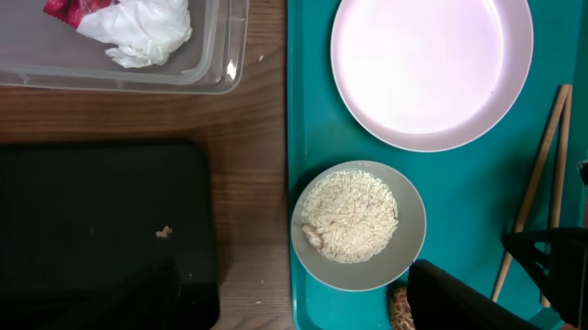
Work out which of the crumpled red-and-white wrapper at pixel (139, 23) and the black tray at pixel (93, 202) is closer to the camera.
A) the crumpled red-and-white wrapper B) the black tray
Answer: A) the crumpled red-and-white wrapper
I want to know how far the point at (279, 184) is from the camera.
A) 30.3 cm B) 21.6 cm C) 15.4 cm D) 42.5 cm
Answer: A) 30.3 cm
Please determine how far apart the wooden tabletop at pixel (253, 120) and the crumpled red-and-white wrapper at pixel (139, 23) are.
A) 12.2 cm B) 7.3 cm
Answer: A) 12.2 cm
Distance of the wooden tabletop at pixel (253, 120) from the lens?
A) 29.3 cm B) 13.6 cm
Answer: A) 29.3 cm
How far off is the teal tray at pixel (308, 92) from whoever took this picture?
A) 49.0 cm B) 28.9 cm
Answer: B) 28.9 cm
Please report the distance between the lens and the pale pink plate at pixel (432, 68).
A) 28.9 cm B) 7.2 cm C) 57.7 cm D) 14.4 cm
Answer: A) 28.9 cm
